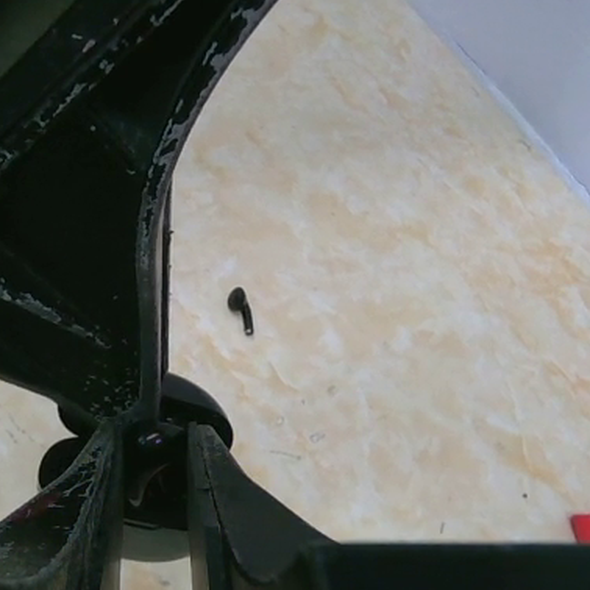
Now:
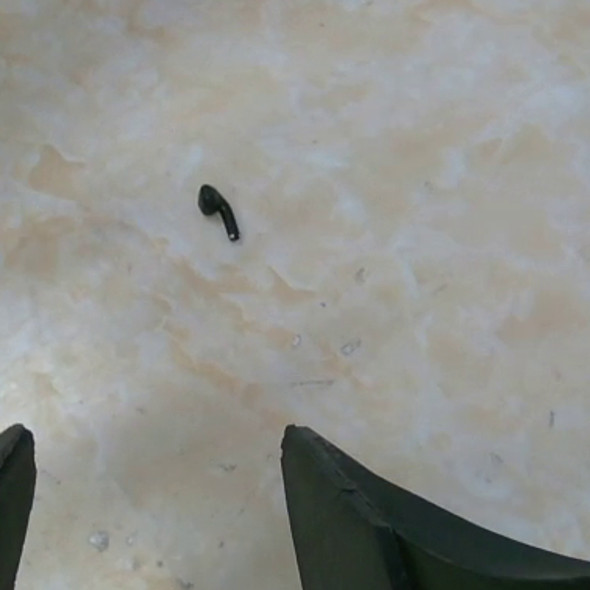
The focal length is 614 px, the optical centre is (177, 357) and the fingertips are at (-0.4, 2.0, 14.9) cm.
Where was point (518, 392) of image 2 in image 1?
[423, 503]
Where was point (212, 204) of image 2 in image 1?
[240, 303]
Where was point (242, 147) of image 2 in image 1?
[264, 272]
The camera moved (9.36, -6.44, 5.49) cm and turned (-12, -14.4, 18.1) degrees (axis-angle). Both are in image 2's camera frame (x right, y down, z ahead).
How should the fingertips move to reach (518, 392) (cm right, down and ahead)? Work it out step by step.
Match in image 1: (423, 503)
Lens distortion: small
Corrected for the turn = (423, 503) rotated by (12, 14.4, -18.1) degrees = (638, 264)
Parallax in y = 264 - 392 = -128 px
Pixels from centre = 264 - 357 = -93 px
Depth = (focal length * move down - pixels from centre * move ahead) / parallax = (614 * (-6.44) - (-93) * 5.49) / (-128) = (-3954.16 - (-510.57)) / (-128) = -3443.59 / (-128) = 26.9 cm
Right of the camera ≈ 15.1 cm
Down from the camera ≈ 1.5 cm
Offset = (right, down, depth) - fingertips = (15.1, 1.5, 26.9) - (-0.4, 2.0, 14.9) = (15.5, -0.5, 12.0) cm
Would the fingertips close on that exact spot? no
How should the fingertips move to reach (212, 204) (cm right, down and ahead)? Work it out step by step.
Match in image 1: (240, 303)
Lens distortion: small
Corrected for the turn = (240, 303) rotated by (12, 14.4, -18.1) degrees = (364, 118)
Parallax in x = 364 - 212 = 152 px
Pixels from centre = 364 - 177 = 187 px
Depth = (focal length * move right - pixels from centre * move ahead) / parallax = (614 * 9.36 - 187 * 5.49) / 152 = (5747.04 - 1026.63) / 152 = 4720.41 / 152 = 31.1 cm
Right of the camera = (x - centre x) * depth / focal length = (212 - 177) * 31.1 / 614 = 1.8 cm
Down from the camera = (y - centre y) * depth / focal length = (204 - 357) * 31.1 / 614 = -7.7 cm
Offset = (right, down, depth) - fingertips = (1.8, -7.7, 31.1) - (-0.4, 2.0, 14.9) = (2.2, -9.7, 16.2) cm
Would the fingertips close on that exact spot? no
